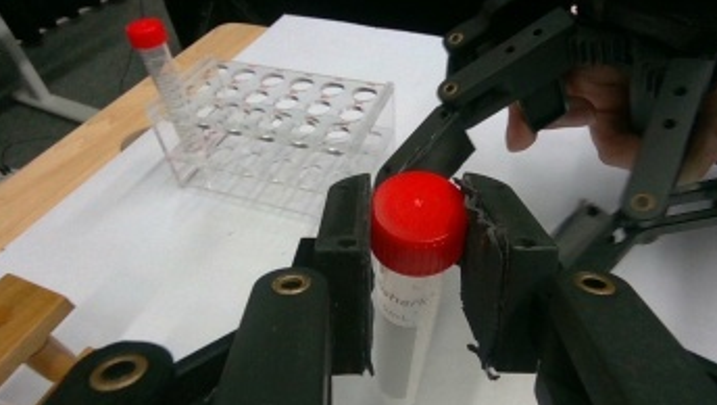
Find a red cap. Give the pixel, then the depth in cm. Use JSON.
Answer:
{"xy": [417, 222], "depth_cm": 8.3}

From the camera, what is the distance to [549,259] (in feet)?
0.226

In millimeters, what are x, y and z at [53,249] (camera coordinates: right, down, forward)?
(-215, 33, 325)

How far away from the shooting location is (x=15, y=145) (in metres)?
1.451

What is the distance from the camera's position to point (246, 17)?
146.6 cm

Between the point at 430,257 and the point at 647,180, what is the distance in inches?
2.90

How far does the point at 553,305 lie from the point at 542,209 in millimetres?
275

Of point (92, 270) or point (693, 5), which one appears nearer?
point (693, 5)

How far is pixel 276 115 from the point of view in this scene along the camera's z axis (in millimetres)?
303

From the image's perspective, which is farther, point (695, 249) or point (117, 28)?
point (117, 28)

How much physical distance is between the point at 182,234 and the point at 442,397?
0.208 meters

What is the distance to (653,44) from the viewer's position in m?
0.136

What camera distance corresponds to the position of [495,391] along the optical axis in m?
0.236

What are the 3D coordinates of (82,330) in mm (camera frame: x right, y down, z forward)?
(-167, 77, 278)

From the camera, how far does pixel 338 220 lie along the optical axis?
3.20 inches

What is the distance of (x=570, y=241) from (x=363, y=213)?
66 mm

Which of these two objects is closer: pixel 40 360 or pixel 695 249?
pixel 40 360

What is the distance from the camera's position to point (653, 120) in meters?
0.122
